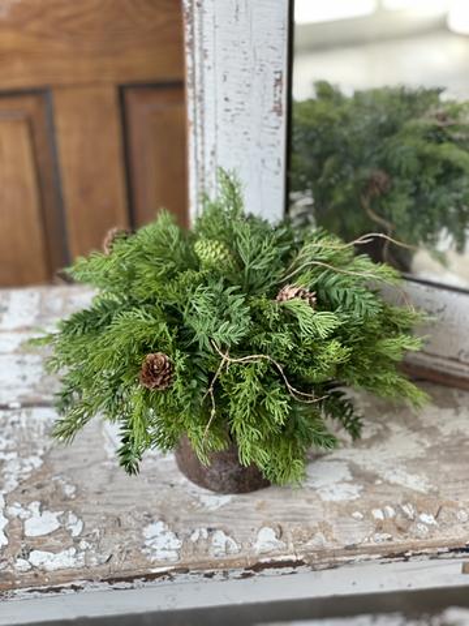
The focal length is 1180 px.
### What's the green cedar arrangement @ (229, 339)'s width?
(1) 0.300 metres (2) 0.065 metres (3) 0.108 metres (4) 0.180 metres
1

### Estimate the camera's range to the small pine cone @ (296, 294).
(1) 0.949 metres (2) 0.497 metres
1

